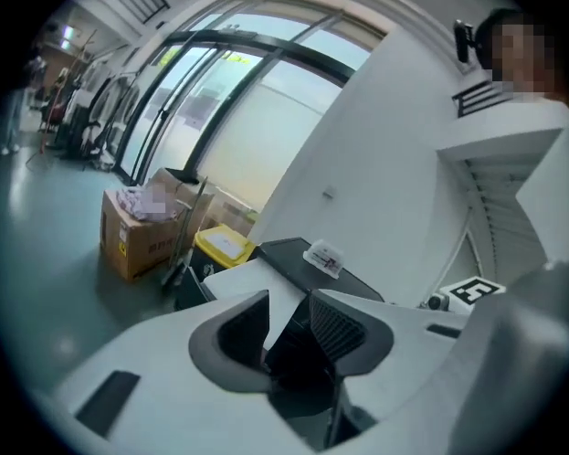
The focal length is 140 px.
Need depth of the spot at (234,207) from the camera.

It's about 155.6 cm away.

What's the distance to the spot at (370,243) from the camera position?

Approximately 105.7 cm.

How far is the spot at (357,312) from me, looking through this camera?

I'd say 6.0 cm.

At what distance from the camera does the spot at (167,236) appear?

About 85.1 cm.

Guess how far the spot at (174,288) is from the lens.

The camera is 82.6 cm from the spot at (174,288).

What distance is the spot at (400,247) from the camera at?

Depth: 106.5 cm.

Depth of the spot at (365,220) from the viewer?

Roughly 103.1 cm.

